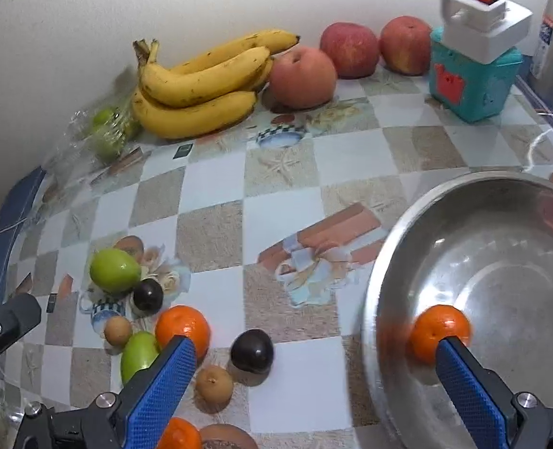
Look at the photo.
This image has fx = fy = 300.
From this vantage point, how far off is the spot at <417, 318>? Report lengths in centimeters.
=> 15.0 centimeters
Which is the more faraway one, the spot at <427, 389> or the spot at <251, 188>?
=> the spot at <251, 188>
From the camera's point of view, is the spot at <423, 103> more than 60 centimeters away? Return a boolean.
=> false
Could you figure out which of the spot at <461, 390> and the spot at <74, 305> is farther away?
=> the spot at <74, 305>
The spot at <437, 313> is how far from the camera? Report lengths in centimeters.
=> 14.1 centimeters
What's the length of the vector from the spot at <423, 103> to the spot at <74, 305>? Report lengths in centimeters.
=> 43.4 centimeters
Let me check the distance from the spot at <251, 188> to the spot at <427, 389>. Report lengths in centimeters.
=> 20.9 centimeters
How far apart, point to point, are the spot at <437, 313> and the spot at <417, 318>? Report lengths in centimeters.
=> 1.4 centimeters
